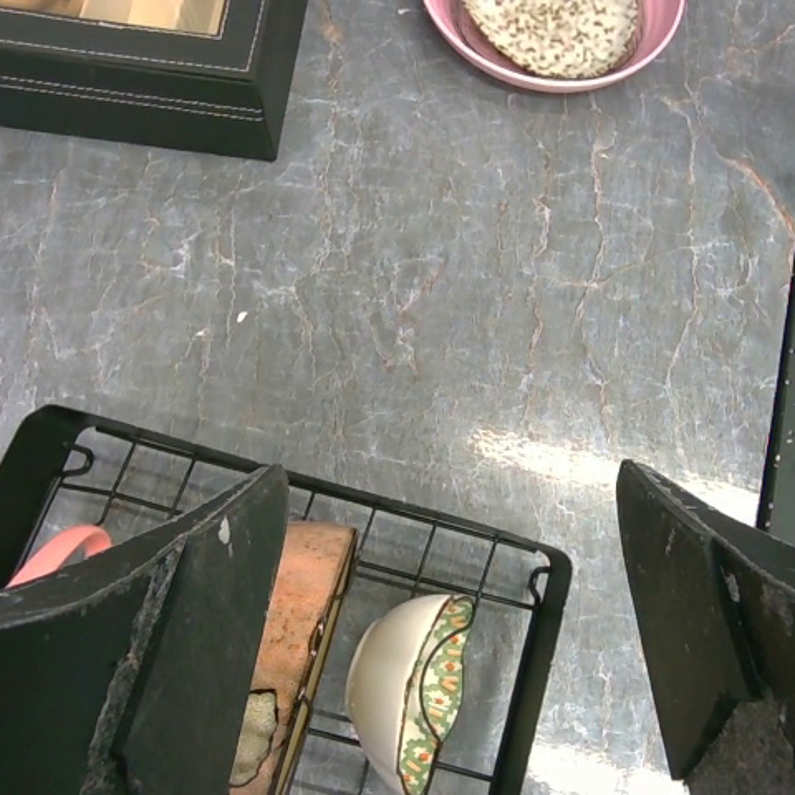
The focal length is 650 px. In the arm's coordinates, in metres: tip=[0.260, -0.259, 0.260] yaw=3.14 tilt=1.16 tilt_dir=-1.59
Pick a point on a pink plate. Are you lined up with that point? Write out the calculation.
Pink plate: at (491, 65)
Spot straight below the gripper: (440, 545)
Offset right in the image ≈ 0.033 m
Offset up in the image ≈ 0.320 m
Image right, in the arm's axes = (cos(yaw), sin(yaw)) = (cos(3.14), sin(3.14)) = (-1.000, 0.002)
Image up, in the arm's axes = (-sin(yaw), cos(yaw)) = (-0.002, -1.000)
Move = offset right × image right + offset up × image up = 0.033 × (-1.000, 0.002) + 0.320 × (-0.002, -1.000) = (-0.034, -0.320) m
New position = tip + move = (0.260, -0.259) + (-0.034, -0.320) = (0.226, -0.579) m
Length of the move = √((-0.034)² + (-0.320)²) = 0.322 m
Lined up (within 0.02 m)? 0.322 ≥ 0.02, so no
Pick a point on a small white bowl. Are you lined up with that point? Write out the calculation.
Small white bowl: at (406, 671)
Spot straight below the gripper: (440, 545)
Offset right in the image ≈ -0.016 m
Offset up in the image ≈ -0.060 m
Image right, in the arm's axes = (cos(yaw), sin(yaw)) = (cos(3.14), sin(3.14)) = (-1.000, 0.002)
Image up, in the arm's axes = (-sin(yaw), cos(yaw)) = (-0.002, -1.000)
Move = offset right × image right + offset up × image up = -0.016 × (-1.000, 0.002) + (-0.060) × (-0.002, -1.000) = (0.016, 0.060) m
New position = tip + move = (0.260, -0.259) + (0.016, 0.060) = (0.276, -0.199) m
Length of the move = √(0.016² + 0.060²) = 0.062 m
Lined up (within 0.02 m)? 0.062 ≥ 0.02, so no
